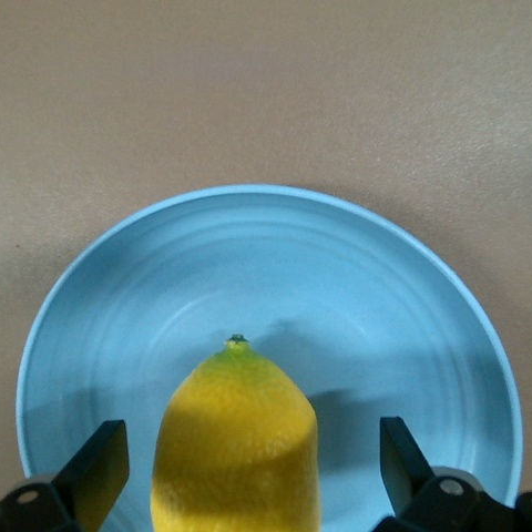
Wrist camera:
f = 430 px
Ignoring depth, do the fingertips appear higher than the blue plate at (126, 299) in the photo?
no
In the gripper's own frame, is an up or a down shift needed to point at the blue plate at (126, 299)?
up
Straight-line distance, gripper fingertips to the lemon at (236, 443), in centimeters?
3
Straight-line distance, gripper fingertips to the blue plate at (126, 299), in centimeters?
7
